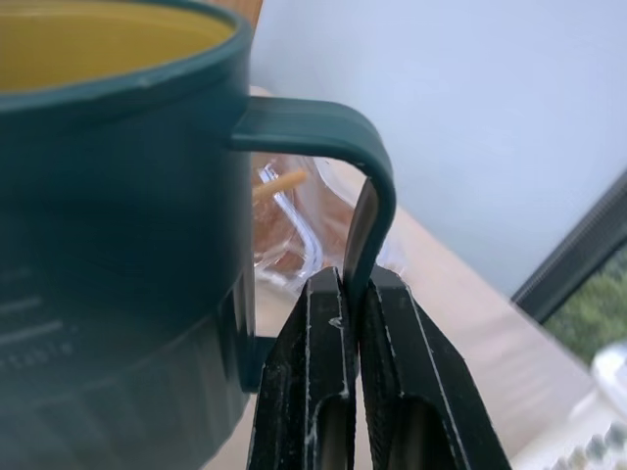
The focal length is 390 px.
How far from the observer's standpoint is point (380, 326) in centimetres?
7.0

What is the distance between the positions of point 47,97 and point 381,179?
4.8cm

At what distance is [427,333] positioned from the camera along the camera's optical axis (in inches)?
2.65

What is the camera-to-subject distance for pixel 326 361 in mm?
62

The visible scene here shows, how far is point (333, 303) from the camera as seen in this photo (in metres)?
0.073

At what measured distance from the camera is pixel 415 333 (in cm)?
6.7

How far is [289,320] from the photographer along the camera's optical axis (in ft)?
0.239

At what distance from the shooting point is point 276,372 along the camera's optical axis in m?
0.063

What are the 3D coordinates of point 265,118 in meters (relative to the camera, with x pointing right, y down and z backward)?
(-0.008, -0.020, -0.067)

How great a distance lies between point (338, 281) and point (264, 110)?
1.45 inches

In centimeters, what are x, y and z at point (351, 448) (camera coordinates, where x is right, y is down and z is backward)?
(0.7, 3.6, -6.4)

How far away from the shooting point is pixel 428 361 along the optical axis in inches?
2.46

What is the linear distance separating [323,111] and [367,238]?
2.5 centimetres

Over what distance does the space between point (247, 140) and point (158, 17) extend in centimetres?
5.3

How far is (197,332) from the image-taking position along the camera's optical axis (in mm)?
82

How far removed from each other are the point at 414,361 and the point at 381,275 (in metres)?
0.022

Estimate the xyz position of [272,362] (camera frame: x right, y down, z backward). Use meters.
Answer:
(-0.006, 0.021, -0.064)
